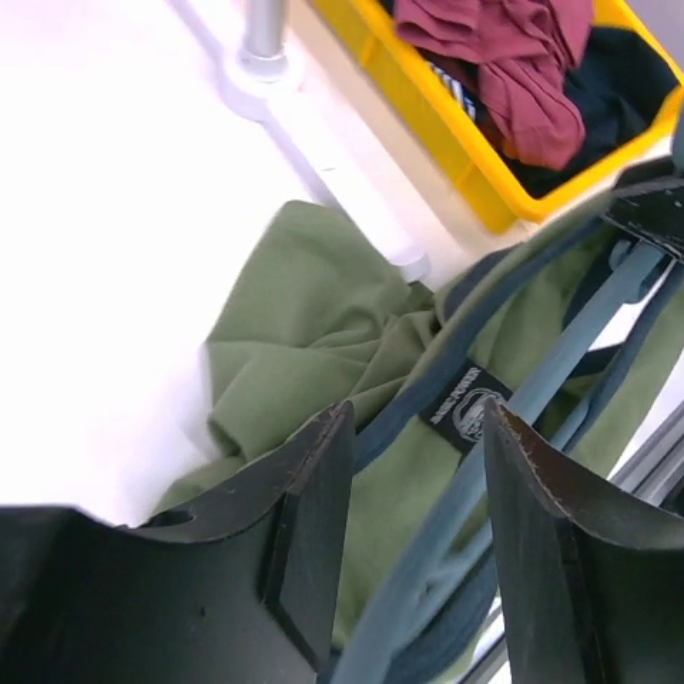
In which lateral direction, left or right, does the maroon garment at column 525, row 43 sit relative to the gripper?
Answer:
Right
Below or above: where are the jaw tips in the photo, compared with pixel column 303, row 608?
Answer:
Above
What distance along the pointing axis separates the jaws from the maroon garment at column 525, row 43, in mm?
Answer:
335 millimetres
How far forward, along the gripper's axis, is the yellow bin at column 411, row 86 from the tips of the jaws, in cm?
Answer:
32.7 centimetres
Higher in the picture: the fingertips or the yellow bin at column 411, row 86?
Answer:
The yellow bin at column 411, row 86
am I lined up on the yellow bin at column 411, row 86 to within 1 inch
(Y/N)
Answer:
N
